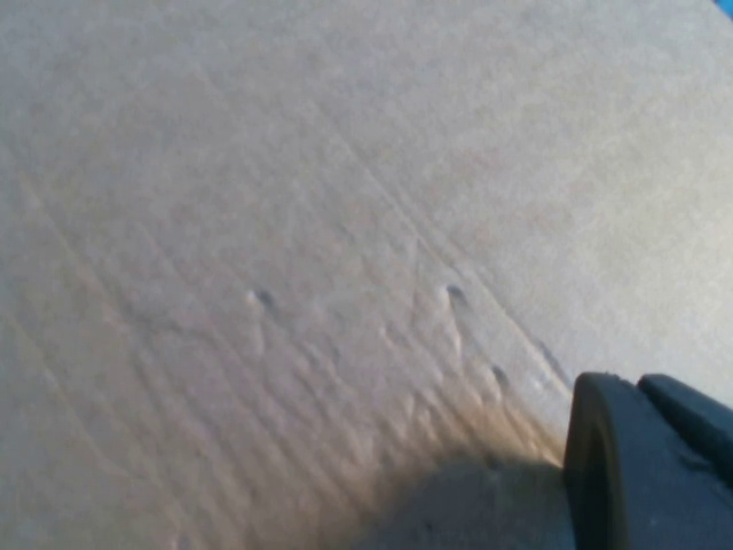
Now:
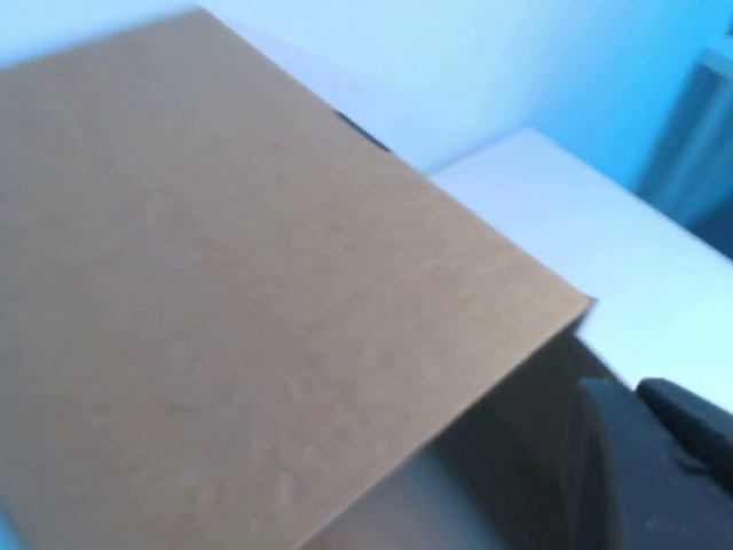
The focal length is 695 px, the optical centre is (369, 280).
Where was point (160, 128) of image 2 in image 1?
out of view
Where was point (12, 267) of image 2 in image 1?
out of view
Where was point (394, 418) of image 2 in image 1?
hidden
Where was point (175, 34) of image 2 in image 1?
out of view
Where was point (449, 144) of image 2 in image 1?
out of view
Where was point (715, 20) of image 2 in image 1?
out of view
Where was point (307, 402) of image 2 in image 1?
[451, 402]
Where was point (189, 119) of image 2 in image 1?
out of view
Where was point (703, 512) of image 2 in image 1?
on the gripper
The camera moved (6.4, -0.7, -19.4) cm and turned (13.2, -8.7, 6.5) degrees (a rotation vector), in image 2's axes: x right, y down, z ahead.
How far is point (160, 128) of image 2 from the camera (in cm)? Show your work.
In image 1: out of view, so can't triangulate
Depth ≈ 41.4 cm
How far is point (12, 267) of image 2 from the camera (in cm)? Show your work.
In image 1: out of view, so can't triangulate
Depth ≈ 33.7 cm
